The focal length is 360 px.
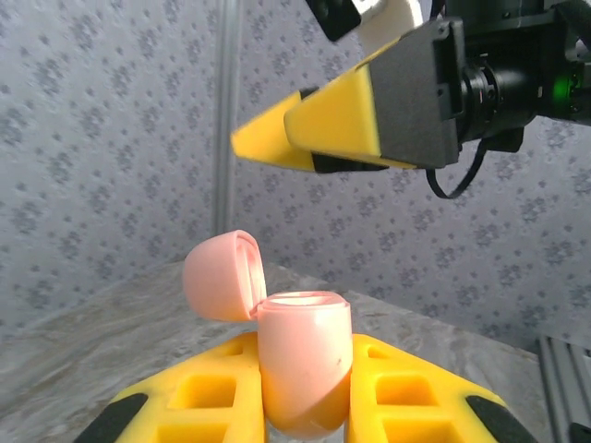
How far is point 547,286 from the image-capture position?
2.110 ft

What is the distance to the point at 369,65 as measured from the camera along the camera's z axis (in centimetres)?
13.7

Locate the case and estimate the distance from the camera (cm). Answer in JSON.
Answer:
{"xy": [304, 365], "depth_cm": 6.8}

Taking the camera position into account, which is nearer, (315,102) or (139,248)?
(315,102)

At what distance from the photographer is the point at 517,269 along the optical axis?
2.157 feet

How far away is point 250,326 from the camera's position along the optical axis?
23.78 inches

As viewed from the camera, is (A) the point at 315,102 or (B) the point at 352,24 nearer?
(A) the point at 315,102

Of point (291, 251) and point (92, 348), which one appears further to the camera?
point (291, 251)

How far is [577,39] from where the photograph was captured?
0.724 ft

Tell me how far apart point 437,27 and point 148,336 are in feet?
1.835

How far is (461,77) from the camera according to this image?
0.162m

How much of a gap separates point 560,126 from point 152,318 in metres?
0.731

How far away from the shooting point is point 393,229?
0.744 meters

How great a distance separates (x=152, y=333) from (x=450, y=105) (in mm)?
547

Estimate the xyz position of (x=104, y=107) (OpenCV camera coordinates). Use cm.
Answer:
(-32.0, -18.8, 58.8)

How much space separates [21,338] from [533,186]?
2.757ft

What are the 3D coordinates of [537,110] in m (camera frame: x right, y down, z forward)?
(0.165, -0.078, 0.249)

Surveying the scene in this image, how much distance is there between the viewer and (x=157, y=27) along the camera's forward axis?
0.639m
